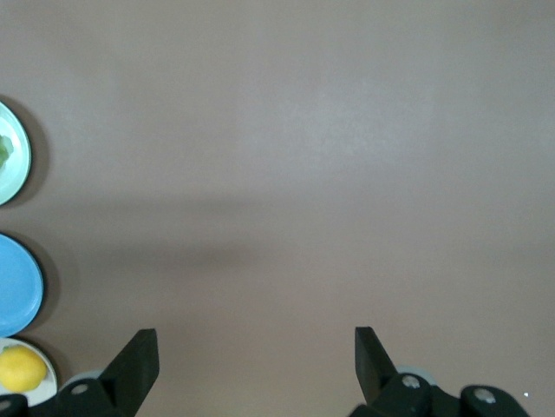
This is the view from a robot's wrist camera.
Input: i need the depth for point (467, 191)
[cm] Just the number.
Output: 57.8
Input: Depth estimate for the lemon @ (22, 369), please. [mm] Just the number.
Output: 567
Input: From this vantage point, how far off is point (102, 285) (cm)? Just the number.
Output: 60.0
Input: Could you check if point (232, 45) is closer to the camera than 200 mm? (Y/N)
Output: N
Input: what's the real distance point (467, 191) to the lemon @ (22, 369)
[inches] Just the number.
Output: 32.4
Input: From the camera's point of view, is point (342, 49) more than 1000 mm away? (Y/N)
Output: N
